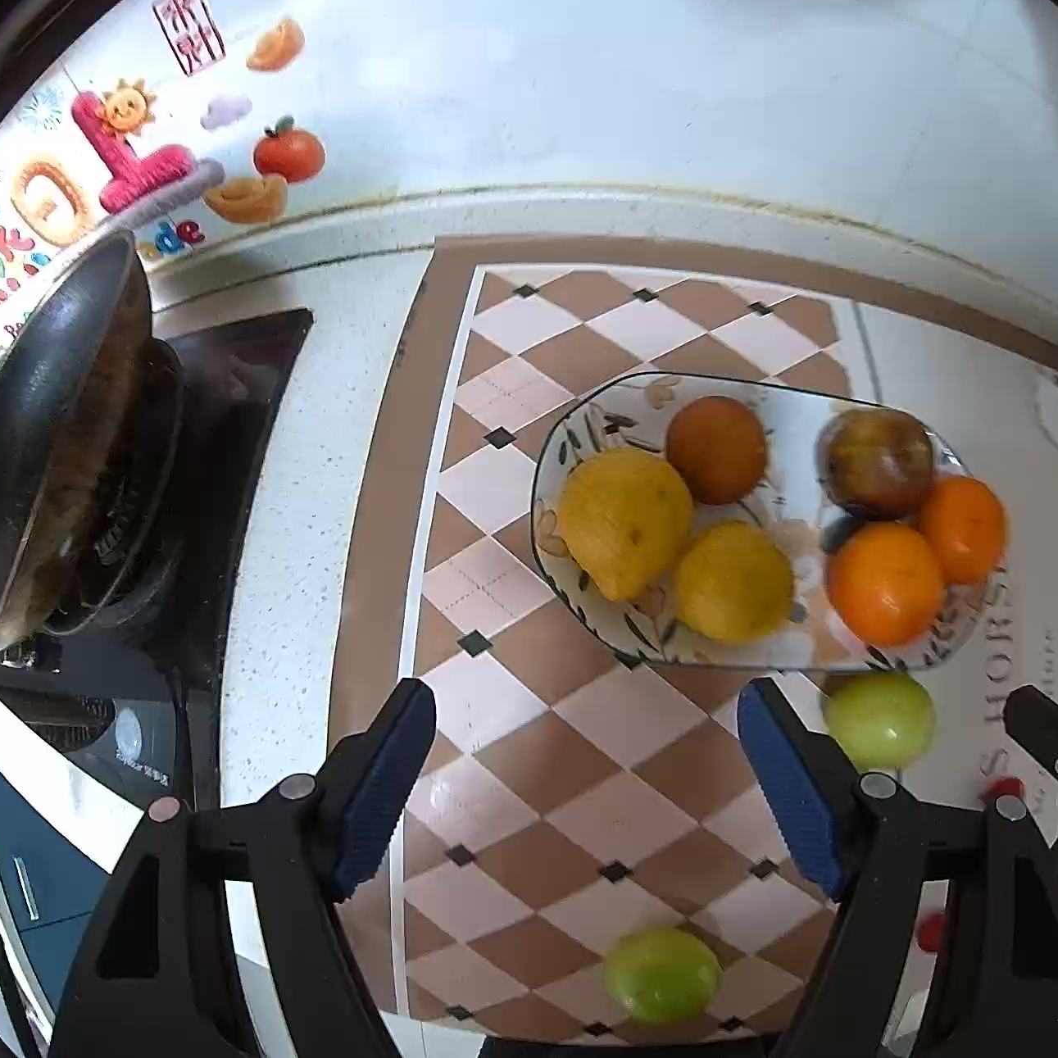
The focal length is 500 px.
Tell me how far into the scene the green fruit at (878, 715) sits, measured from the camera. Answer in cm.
It's roughly 20.0 centimeters from the lens.
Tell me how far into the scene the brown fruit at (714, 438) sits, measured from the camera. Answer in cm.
It's roughly 22.3 centimeters from the lens.
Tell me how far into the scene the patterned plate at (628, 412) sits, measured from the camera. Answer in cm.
It's roughly 27.1 centimeters from the lens.
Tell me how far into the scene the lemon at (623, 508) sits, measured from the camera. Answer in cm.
It's roughly 20.4 centimeters from the lens.
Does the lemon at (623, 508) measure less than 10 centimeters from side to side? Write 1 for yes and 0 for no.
1
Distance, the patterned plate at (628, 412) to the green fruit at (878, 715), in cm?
The distance is about 20.6 centimeters.
